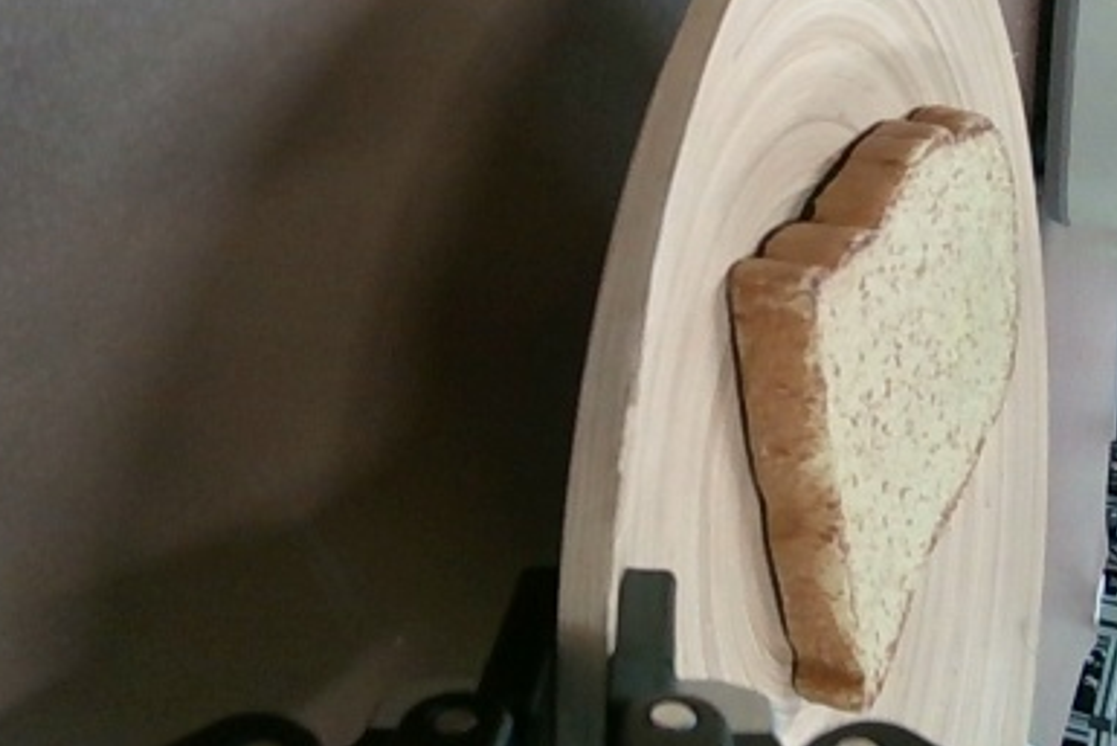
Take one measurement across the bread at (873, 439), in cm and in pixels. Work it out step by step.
Actual size ≈ 12.3 cm
Opposite edges: (873, 129), (873, 701)
Apparent size = 701 - 129 = 572 px
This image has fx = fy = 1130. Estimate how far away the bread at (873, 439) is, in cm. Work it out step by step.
Distance = focal length · actual size / apparent size = 1130 · 12.3 / 572 = 24.3 cm
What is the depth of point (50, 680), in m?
0.14
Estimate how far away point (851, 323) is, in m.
0.22
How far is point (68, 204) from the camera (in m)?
0.14
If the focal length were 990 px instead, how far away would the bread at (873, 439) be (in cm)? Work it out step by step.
Distance = focal length · actual size / apparent size = 990 · 12.3 / 572 = 21.3 cm
